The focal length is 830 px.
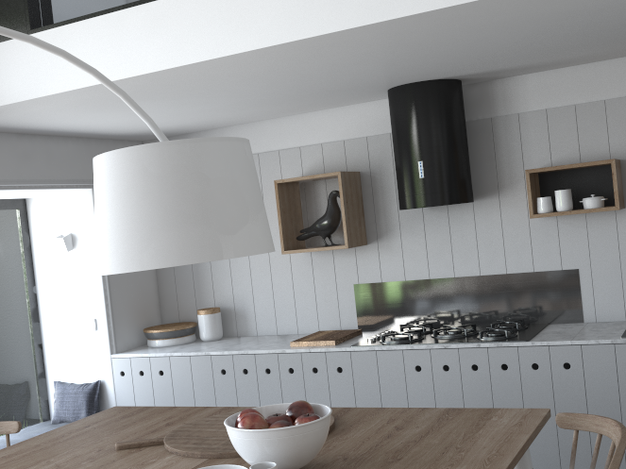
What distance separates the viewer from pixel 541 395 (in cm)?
416

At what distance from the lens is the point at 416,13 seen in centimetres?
295

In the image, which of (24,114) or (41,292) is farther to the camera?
(41,292)

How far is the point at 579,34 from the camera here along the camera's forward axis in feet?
12.0

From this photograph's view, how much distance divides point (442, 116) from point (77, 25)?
1.95 meters

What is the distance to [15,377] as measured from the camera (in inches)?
212

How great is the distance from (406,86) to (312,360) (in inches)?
63.3

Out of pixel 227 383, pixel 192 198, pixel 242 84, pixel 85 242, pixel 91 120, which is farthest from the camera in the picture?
pixel 85 242

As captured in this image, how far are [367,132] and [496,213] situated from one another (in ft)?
3.05

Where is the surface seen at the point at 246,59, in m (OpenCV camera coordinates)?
(-0.27, -0.72, 3.42)

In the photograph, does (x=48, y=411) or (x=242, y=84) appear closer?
(x=242, y=84)

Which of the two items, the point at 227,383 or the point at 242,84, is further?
the point at 227,383

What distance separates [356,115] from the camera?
513 cm

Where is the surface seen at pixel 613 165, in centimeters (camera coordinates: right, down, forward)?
(152, -35, 426)

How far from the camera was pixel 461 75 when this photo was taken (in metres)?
4.44

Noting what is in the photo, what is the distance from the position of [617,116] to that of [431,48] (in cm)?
140

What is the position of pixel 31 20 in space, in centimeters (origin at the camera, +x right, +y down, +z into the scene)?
(-127, -96, 374)

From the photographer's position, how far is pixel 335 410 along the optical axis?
3116mm

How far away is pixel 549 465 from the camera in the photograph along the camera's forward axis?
13.7ft

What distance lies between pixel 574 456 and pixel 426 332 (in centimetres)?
230

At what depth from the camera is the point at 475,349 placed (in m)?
4.29

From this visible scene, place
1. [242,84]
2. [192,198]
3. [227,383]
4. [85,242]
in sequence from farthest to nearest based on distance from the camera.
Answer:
1. [85,242]
2. [227,383]
3. [242,84]
4. [192,198]

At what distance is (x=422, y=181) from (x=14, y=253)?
9.05 feet
